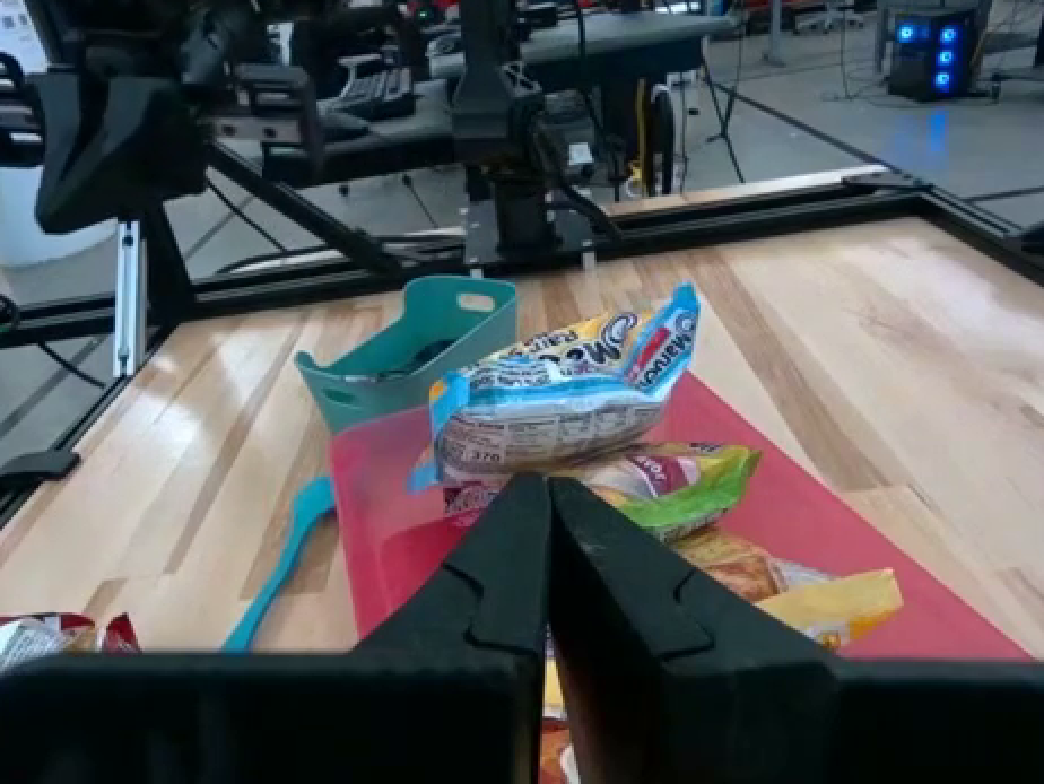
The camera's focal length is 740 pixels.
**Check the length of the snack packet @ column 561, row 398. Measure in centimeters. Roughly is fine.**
12 centimeters.

